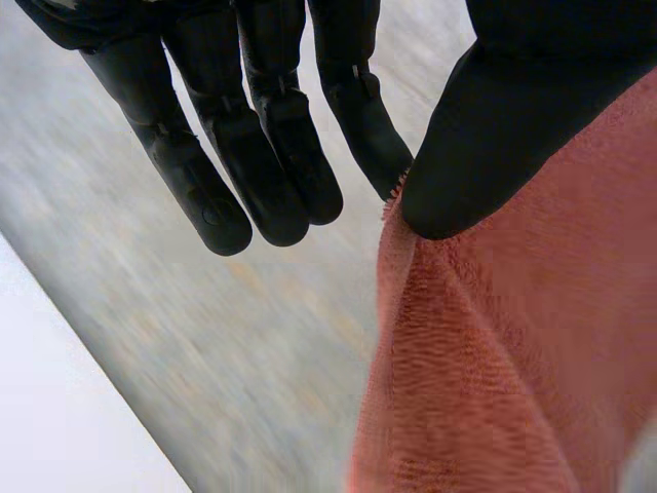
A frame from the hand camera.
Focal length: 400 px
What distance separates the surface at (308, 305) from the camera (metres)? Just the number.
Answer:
0.505
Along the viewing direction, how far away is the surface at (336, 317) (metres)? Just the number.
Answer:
0.493
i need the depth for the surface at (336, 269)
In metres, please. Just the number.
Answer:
0.506
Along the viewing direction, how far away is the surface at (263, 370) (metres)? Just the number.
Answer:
0.501
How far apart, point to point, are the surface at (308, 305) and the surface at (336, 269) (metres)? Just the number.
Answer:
0.057
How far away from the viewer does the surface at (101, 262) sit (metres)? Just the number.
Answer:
0.570
